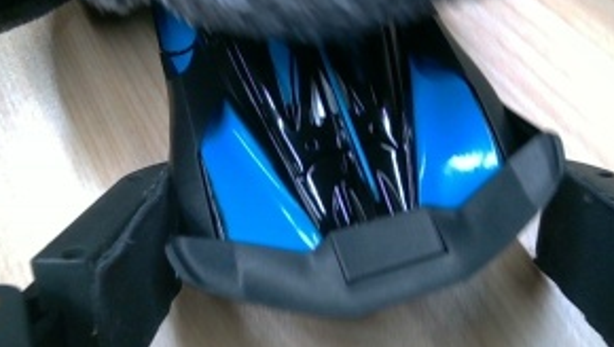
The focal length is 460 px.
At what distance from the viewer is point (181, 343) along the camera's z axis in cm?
10.0

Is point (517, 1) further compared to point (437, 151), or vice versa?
point (517, 1)

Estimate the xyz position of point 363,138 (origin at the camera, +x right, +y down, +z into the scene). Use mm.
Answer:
(9, -6, 75)

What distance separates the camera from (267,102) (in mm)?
79

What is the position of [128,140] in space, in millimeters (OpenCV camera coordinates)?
(-46, -9, 119)

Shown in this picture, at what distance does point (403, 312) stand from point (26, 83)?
114mm

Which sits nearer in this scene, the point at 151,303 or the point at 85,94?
the point at 151,303

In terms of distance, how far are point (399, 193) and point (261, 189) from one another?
0.02 meters

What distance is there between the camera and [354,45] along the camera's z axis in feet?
0.26

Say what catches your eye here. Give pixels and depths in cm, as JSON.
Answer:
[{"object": "blue toy car", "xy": [333, 153], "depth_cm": 7.5}]

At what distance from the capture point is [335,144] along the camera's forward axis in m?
0.07

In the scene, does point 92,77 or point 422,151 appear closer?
point 422,151

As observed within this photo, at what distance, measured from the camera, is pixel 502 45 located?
12.8 centimetres

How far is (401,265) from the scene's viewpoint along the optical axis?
64mm

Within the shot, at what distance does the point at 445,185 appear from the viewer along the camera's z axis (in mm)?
72

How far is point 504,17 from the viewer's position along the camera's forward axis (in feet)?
0.43

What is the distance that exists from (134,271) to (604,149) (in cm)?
11.3

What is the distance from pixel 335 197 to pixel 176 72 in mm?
36
